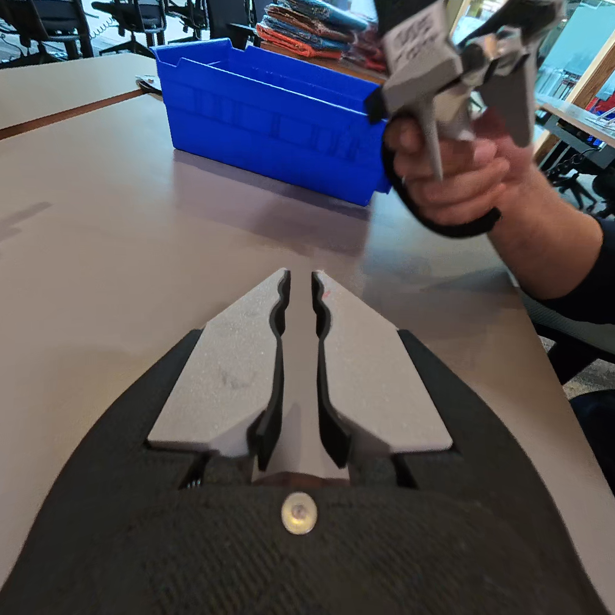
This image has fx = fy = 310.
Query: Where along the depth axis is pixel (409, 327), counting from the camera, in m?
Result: 0.260 metres
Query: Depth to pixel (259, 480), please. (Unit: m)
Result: 0.159 metres
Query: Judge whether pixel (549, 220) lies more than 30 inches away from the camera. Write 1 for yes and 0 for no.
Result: 0
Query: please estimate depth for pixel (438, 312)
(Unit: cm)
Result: 28.3 centimetres
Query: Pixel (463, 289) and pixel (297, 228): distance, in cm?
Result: 18.5 centimetres
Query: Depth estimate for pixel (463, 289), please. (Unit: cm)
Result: 31.8 centimetres
